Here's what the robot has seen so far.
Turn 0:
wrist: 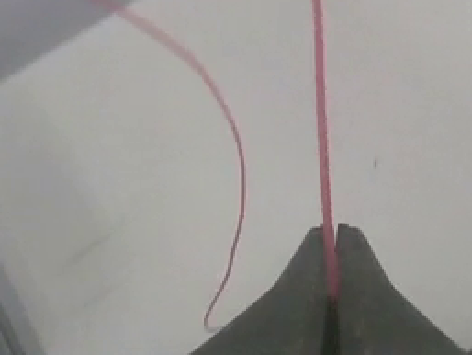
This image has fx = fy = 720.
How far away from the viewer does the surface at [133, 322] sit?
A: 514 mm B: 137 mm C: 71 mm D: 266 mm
A
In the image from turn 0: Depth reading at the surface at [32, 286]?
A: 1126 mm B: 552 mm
B
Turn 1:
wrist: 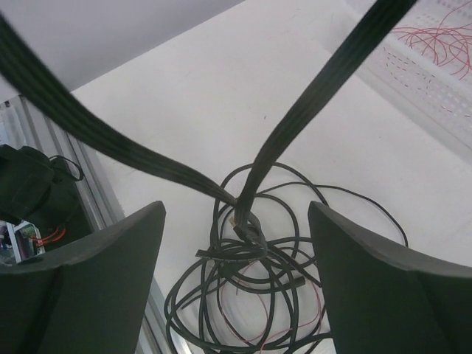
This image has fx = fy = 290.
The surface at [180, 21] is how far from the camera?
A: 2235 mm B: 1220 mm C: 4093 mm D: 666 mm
D
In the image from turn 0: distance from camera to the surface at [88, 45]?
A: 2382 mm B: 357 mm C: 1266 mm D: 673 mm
D
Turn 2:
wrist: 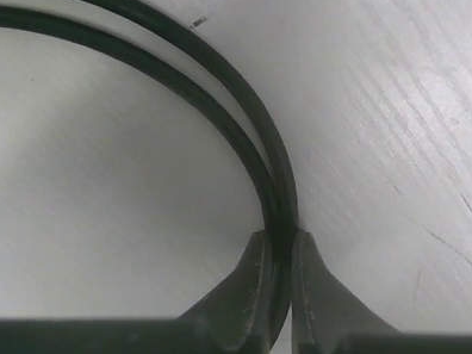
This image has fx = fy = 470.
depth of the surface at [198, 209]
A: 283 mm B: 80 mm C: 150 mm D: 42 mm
C
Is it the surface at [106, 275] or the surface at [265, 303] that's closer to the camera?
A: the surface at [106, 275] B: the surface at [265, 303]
B
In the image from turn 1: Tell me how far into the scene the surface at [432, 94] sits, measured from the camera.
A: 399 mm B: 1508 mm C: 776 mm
A
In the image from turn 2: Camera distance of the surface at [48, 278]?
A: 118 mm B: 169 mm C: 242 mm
B
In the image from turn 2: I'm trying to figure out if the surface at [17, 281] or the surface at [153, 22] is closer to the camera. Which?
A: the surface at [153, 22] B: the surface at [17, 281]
A
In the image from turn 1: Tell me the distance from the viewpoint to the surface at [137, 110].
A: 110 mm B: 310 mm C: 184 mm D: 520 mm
D
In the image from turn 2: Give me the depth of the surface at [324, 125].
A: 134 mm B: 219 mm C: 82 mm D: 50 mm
A
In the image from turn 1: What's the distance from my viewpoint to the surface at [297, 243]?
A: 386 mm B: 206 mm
A
